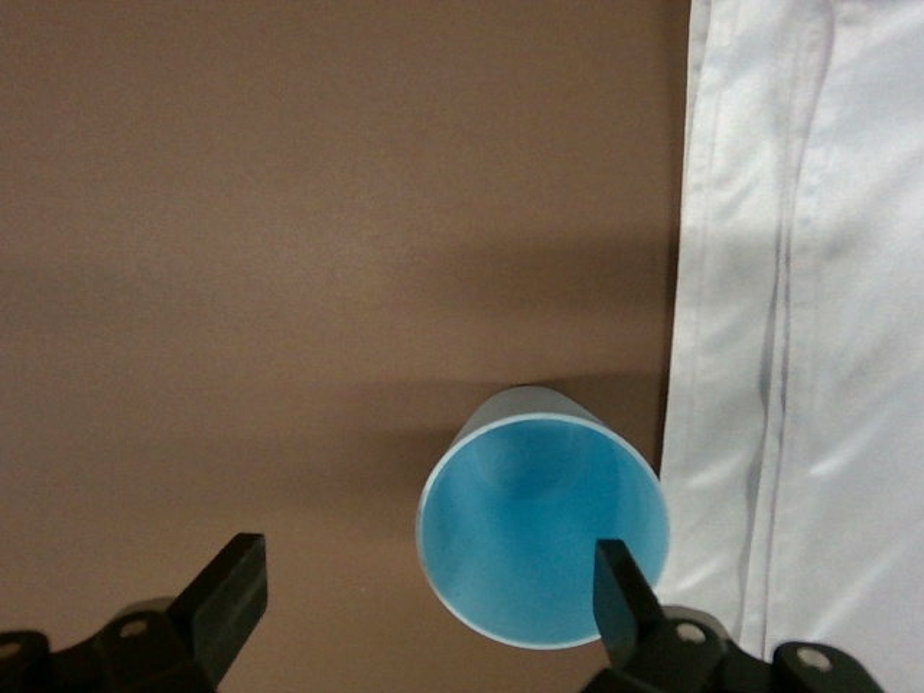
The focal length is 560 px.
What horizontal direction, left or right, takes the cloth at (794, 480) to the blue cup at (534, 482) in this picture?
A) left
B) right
A) left
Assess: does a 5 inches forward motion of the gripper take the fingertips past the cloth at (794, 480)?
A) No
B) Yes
B) Yes
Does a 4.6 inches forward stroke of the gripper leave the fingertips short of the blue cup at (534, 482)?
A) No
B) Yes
A) No
